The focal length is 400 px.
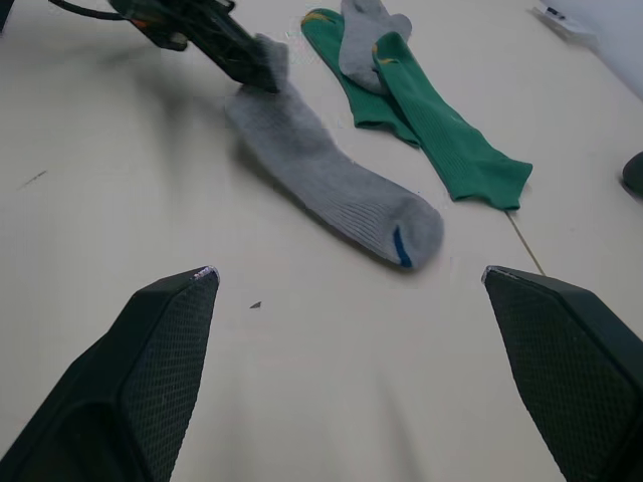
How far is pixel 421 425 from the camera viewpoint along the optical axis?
21.7 centimetres

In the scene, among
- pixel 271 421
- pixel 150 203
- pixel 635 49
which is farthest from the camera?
pixel 635 49

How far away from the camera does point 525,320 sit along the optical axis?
83 millimetres

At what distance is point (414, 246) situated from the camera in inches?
10.71

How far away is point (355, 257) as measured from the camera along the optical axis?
0.270 metres

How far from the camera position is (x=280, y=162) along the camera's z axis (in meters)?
0.289

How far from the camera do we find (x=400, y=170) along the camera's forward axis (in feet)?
1.118

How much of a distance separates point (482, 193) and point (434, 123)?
3.46 inches

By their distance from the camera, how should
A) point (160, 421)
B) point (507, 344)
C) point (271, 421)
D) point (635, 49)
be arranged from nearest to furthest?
1. point (160, 421)
2. point (507, 344)
3. point (271, 421)
4. point (635, 49)

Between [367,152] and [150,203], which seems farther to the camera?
[367,152]

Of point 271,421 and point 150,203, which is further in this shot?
point 150,203

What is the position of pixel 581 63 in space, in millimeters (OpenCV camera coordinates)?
(440, -295, 645)

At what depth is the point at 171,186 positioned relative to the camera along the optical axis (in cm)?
26.1

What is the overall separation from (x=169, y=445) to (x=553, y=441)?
0.072 m

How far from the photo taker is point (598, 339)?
6.2 centimetres

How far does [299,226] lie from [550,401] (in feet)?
0.689

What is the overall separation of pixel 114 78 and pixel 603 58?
2.666 feet

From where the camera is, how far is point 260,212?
0.270 metres

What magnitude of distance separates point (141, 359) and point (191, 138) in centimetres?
25.8

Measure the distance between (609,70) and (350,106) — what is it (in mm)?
575

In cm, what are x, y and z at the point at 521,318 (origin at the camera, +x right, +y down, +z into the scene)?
(4.4, 1.7, 8.5)

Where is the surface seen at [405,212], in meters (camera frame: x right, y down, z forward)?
(0.061, -0.019, 0.281)

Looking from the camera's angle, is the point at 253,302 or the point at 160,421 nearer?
the point at 160,421
